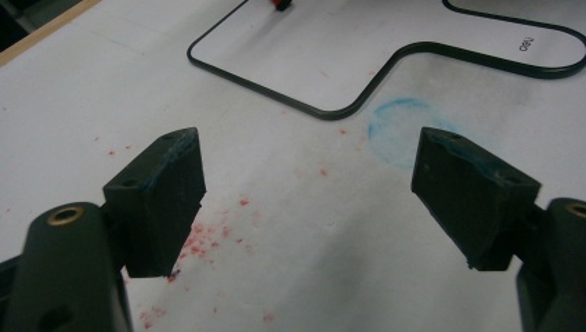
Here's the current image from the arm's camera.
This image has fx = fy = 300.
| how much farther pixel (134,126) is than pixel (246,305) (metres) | 0.083 |
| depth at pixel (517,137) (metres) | 0.149 |
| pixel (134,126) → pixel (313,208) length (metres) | 0.148 |
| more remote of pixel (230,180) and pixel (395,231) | pixel (230,180) |
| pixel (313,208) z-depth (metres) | 0.151 |
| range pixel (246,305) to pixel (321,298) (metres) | 0.033 |
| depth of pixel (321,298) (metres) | 0.127 |
